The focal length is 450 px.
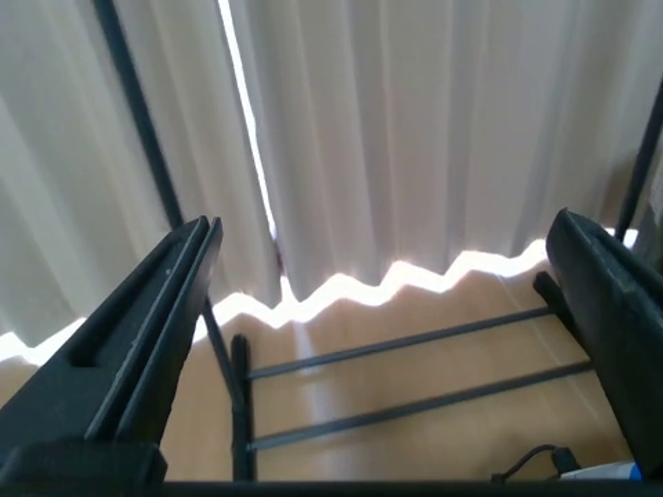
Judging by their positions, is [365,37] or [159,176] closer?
[159,176]

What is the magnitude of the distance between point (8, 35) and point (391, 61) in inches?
26.17

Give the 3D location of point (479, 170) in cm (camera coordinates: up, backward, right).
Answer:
(18.7, -108.0, 35.5)

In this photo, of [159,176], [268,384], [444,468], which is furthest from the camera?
[268,384]

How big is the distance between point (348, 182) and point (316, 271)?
26.3 cm

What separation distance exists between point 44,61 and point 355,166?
60.2 cm

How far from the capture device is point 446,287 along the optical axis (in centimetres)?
120.2

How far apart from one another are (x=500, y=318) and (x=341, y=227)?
1.450 ft

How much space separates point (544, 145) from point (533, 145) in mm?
32

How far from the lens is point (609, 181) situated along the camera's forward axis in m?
1.137

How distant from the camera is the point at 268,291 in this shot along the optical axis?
116.0cm

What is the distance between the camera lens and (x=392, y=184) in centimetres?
107.2

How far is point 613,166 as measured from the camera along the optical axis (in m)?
1.109

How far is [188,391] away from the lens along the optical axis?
1056 mm

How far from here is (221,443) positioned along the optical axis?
0.939 metres

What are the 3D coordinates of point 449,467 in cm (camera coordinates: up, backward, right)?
(-40.2, -82.8, 21.7)

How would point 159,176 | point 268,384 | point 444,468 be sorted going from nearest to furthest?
point 159,176, point 444,468, point 268,384

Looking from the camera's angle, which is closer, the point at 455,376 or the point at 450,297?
the point at 455,376

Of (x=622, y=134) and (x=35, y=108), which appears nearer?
(x=35, y=108)

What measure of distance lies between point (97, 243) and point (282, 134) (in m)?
0.499

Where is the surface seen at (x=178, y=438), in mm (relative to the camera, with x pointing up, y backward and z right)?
(-397, -964, -318)

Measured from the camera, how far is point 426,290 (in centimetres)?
120.2

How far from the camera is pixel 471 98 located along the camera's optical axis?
96.8 centimetres
